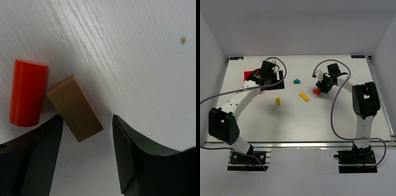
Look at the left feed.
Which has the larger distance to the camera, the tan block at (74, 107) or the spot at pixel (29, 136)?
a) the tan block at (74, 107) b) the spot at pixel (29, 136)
a
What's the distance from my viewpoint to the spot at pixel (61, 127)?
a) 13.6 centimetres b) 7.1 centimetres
a
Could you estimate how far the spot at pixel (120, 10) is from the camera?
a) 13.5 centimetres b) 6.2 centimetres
a
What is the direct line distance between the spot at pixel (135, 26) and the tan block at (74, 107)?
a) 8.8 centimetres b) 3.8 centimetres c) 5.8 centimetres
a
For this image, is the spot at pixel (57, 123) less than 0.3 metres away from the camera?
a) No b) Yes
b
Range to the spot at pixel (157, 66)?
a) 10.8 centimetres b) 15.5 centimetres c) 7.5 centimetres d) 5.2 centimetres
b
